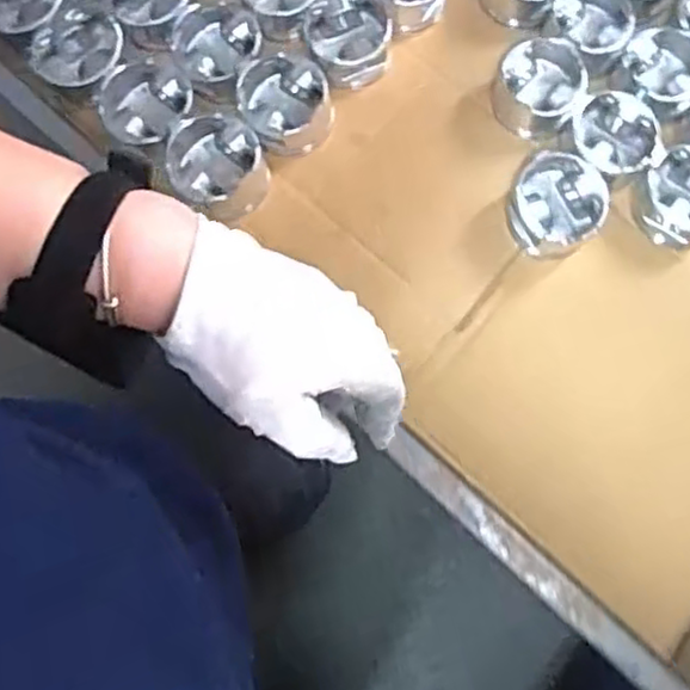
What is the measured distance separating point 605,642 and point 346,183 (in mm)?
581

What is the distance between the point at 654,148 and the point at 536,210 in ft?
0.542

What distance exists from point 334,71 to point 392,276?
25.4 centimetres

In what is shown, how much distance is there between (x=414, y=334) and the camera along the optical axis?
36.55 inches

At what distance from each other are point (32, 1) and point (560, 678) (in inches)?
47.35

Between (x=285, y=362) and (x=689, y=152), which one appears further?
(x=689, y=152)

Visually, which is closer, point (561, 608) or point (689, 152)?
point (561, 608)

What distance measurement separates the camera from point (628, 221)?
0.952 metres

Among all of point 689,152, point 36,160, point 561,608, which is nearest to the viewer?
point 36,160

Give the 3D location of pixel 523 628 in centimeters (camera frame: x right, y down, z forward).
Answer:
(28.1, 41.2, 133.5)

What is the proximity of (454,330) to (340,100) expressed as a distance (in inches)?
12.61

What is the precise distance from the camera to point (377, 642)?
1.398m

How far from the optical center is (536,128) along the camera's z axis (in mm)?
939

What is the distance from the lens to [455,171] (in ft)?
3.162

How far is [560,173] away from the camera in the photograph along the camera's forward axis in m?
0.895

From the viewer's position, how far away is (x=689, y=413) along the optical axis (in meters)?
0.955

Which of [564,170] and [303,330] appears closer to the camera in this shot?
[303,330]

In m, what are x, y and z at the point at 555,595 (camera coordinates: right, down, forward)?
(0.149, 0.165, 0.597)

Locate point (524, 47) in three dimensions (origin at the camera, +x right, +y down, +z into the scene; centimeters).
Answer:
(21.4, -35.5, 89.3)

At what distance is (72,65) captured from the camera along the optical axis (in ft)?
3.175

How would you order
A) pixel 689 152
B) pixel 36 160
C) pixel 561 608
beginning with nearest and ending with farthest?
pixel 36 160 → pixel 561 608 → pixel 689 152

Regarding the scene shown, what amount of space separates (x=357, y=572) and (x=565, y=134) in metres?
0.793

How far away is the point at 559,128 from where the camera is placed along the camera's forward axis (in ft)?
3.057
